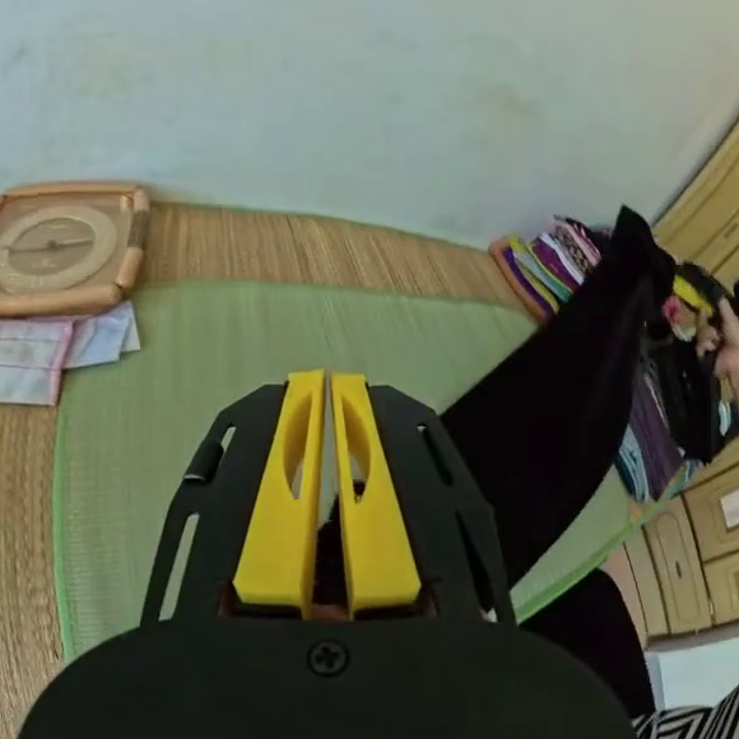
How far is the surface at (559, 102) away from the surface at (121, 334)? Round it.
Approximately 125 centimetres
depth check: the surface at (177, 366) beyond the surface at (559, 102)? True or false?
False
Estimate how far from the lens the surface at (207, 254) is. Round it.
Approximately 69 centimetres
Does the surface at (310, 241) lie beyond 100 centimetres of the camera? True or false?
False
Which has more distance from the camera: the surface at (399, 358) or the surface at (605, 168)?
The surface at (605, 168)
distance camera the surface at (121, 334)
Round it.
Approximately 50 centimetres
